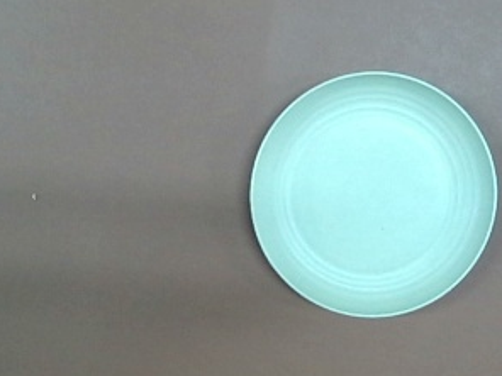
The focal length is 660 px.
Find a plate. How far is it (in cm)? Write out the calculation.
Location: (373, 178)
Opposite edges: (285, 282), (460, 107)
Apparent size = sqrt((460 - 285)^2 + (282 - 107)^2) = 247 px
Real size ≈ 22.7 cm
Distance from the camera = focal length * real size / apparent size = 660 * 22.7 / 247 = 60.7 cm
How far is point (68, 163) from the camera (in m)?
0.607
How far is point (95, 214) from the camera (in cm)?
61.6
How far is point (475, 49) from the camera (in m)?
0.597
